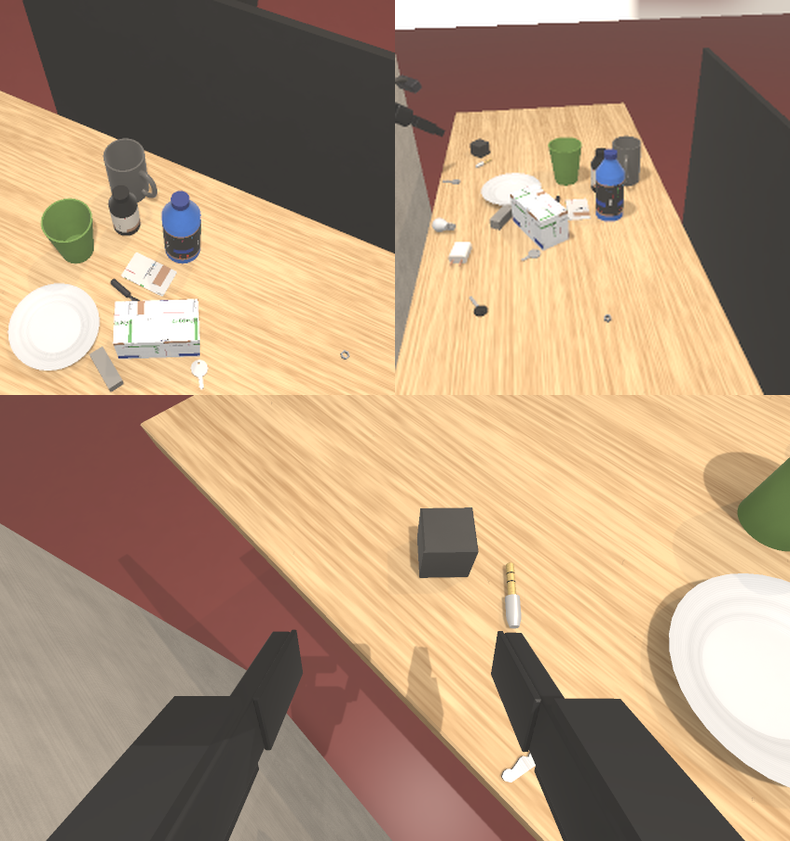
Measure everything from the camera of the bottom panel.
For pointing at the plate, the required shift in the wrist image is down.
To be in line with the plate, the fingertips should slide 9.6 inches right.
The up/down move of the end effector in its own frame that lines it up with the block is 0.4 inches up.
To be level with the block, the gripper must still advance 5.0 inches.
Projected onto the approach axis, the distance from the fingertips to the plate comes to 3.6 inches.
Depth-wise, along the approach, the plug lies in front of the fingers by 4.9 inches.
